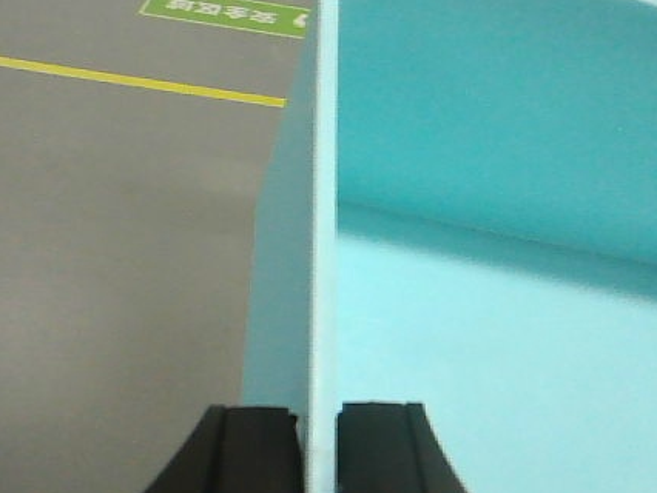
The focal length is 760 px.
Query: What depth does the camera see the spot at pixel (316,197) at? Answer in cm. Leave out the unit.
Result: 11.9
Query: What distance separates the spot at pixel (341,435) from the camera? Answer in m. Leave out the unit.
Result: 0.107
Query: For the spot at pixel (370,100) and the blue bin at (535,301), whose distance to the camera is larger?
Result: blue bin at (535,301)
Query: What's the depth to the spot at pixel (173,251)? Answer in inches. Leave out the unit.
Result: 69.6
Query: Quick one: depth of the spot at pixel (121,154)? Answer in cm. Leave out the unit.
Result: 208.8
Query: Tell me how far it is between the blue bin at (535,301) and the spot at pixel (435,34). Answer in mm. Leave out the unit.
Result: 115
